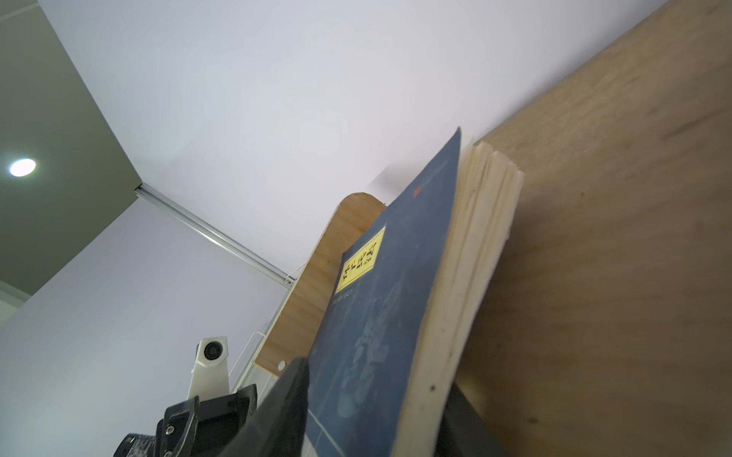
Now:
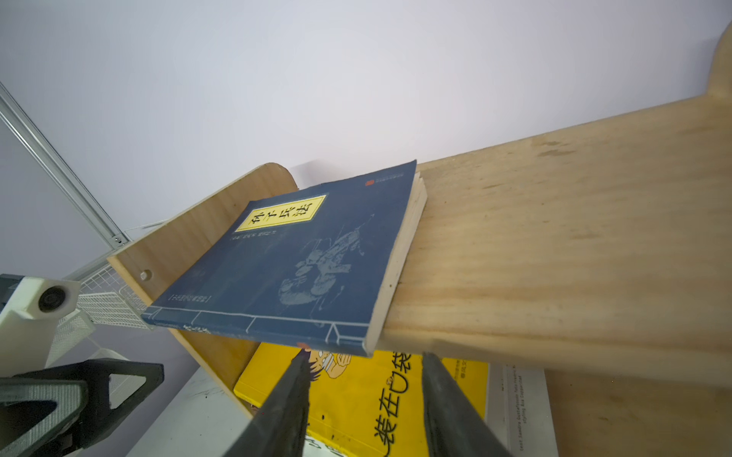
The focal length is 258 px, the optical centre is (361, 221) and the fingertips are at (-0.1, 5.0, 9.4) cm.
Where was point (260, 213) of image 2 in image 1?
[347, 266]
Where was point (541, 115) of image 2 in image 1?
out of view
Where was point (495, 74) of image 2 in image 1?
out of view
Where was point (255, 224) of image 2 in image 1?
[344, 282]
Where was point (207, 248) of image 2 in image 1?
[321, 317]
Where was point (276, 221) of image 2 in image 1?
[354, 276]
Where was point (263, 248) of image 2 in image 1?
[343, 315]
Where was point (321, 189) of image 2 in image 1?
[383, 218]
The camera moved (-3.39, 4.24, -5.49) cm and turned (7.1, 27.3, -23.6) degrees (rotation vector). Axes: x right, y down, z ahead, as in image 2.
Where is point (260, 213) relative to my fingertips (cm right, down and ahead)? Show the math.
In image 1: (347, 266)
Lens distortion: small
Without the rotation = (347, 266) rotated by (-7.1, -27.3, 23.6) degrees = (181, 270)
Disparity in x = 181 - 260 = -79 px
Pixels from centre = 181 - 361 = -180 px
Depth = (focal length × move right - pixels from centre × move ahead) / disparity = (258 × (-3.39) - (-180) × (-5.49)) / (-79) = (-874.62 - 988.2) / (-79) = -1862.82 / (-79) = 23.6 cm
Right of the camera = (x - centre x) × depth / focal length = (260 - 361) × 23.6 / 258 = -9.2 cm
Down from the camera = (y - centre y) × depth / focal length = (213 - 221) × 23.6 / 258 = -0.7 cm
From the fingertips = (right, down, depth) - fingertips = (-9.2, -0.7, 23.6) - (-0.1, 5.0, 9.4) = (-9.1, -5.7, 14.2) cm
Between the fingers? no
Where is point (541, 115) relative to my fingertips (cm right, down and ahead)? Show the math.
In image 1: out of view, so can't triangulate
Depth by eye ≈ 24.3 cm
Right of the camera ≈ 17.1 cm
Down from the camera ≈ -9.4 cm
From the fingertips = (right, down, depth) - fingertips = (17.1, -9.4, 24.3) - (-0.1, 5.0, 9.4) = (17.2, -14.4, 14.9) cm
Between the fingers? no
